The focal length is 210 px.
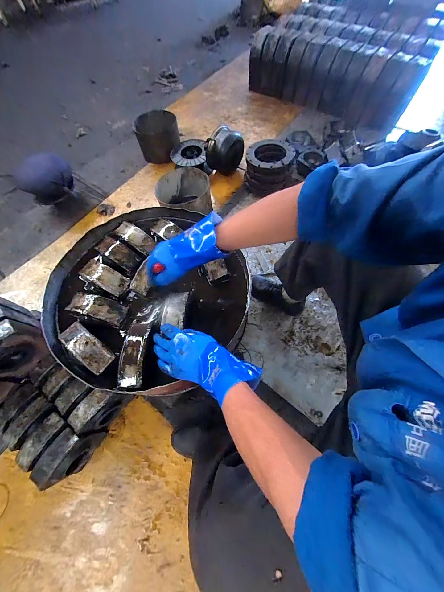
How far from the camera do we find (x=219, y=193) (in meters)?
1.34

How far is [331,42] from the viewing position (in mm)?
1816

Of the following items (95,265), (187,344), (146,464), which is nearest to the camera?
(187,344)

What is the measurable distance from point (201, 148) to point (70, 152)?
1.24m

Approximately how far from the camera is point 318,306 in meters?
0.96

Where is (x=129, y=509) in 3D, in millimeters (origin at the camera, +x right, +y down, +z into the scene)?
(-311, 721, 720)

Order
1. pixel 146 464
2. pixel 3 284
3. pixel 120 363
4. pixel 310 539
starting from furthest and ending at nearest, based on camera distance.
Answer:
pixel 3 284
pixel 146 464
pixel 120 363
pixel 310 539

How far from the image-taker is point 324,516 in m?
0.18

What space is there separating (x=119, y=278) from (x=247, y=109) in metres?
2.13

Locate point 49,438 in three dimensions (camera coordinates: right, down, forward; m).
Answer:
(-0.535, 0.442, 0.659)

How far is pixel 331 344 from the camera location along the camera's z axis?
35.05 inches

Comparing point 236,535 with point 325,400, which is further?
point 325,400

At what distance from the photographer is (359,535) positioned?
6.32 inches

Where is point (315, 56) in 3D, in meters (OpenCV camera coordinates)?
(0.814, -2.073, 1.847)

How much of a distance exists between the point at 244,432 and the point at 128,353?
1.135 ft

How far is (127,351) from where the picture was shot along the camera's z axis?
0.52 m

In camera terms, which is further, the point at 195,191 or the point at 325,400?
the point at 195,191

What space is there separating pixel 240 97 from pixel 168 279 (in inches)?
97.45

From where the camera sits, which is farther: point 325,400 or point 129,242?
point 325,400

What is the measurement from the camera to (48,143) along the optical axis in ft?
5.67

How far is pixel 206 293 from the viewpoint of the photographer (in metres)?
0.72

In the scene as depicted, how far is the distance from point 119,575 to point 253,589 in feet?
2.38

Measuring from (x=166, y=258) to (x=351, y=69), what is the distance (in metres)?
2.23
